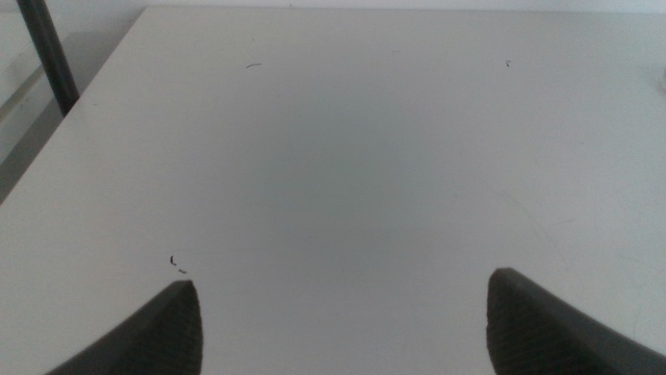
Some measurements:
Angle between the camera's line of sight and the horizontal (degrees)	40
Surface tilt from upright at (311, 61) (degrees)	90
